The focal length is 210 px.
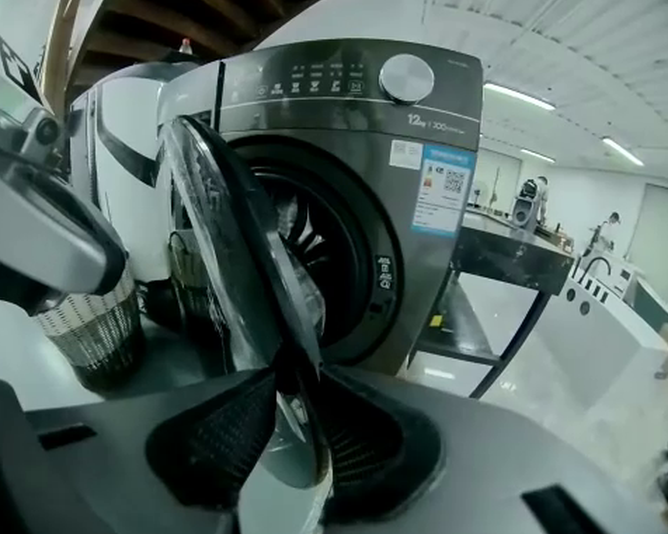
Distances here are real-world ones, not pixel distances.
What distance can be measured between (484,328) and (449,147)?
1.093 metres

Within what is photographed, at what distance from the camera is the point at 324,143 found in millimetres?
262

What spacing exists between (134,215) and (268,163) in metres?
0.624

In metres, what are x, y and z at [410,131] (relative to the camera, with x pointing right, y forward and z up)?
(0.101, 0.237, 0.168)

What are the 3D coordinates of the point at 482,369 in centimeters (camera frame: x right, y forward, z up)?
(66.7, 82.0, -44.6)

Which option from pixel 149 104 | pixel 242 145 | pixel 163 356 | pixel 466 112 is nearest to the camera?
pixel 466 112

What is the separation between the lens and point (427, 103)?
0.221 m

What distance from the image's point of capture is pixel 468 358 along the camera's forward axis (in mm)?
833

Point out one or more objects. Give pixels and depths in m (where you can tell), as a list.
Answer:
- washing machine (407, 156): 0.249 m
- door (226, 227)

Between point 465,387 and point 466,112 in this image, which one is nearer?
point 466,112

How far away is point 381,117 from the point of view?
23.6 cm

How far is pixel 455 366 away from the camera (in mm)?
844

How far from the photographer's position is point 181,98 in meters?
0.268

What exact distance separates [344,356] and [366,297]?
0.147m

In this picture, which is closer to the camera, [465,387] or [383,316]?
[383,316]

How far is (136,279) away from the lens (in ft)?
1.996

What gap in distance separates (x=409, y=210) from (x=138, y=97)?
86.3 centimetres

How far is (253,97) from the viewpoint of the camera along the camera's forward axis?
249mm
